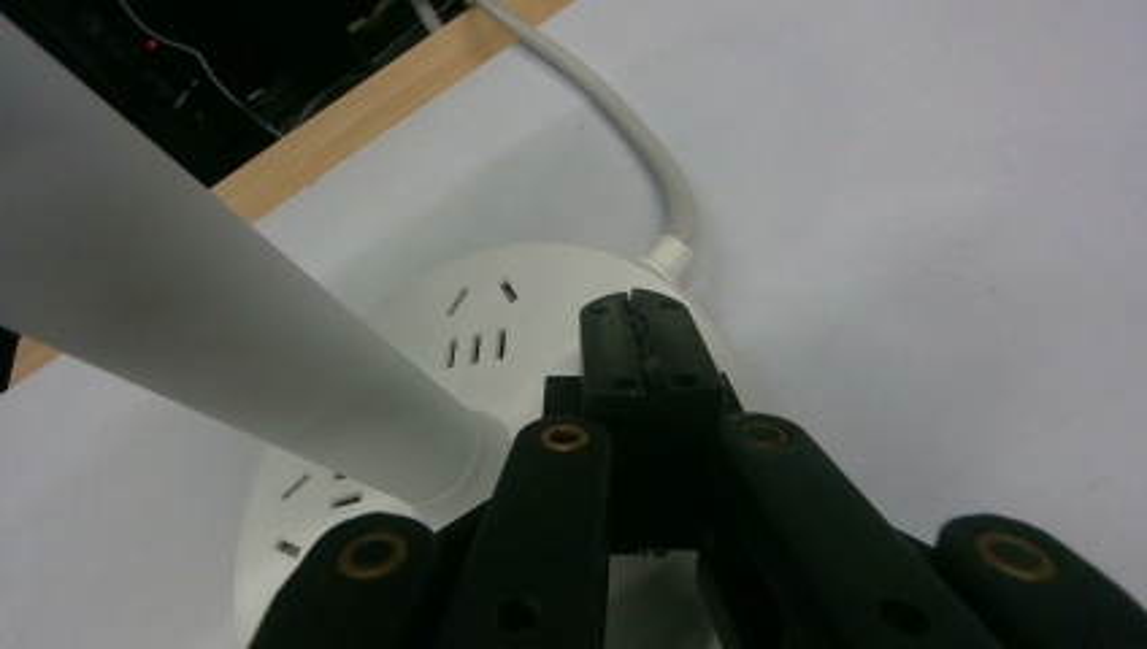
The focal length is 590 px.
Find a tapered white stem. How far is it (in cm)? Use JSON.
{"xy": [204, 325], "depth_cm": 6.5}
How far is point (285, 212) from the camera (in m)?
0.256
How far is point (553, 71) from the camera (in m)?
0.231
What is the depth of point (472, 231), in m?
0.203
